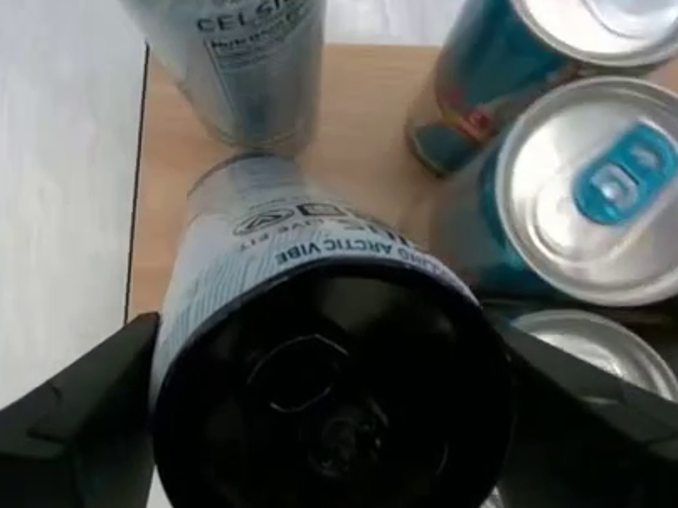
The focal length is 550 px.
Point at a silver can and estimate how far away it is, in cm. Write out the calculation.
Pixel: (587, 214)
Endpoints: (577, 298), (597, 78)
Span in the image = √((597 - 577)² + (298 - 78)²) = 221 px
True span ≈ 5.1 cm
Distance from the camera = focal length × true span / span in the image = 550 × 5.1 / 221 = 12.7 cm
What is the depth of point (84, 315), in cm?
31.5
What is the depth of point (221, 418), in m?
0.08
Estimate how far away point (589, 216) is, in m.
0.12
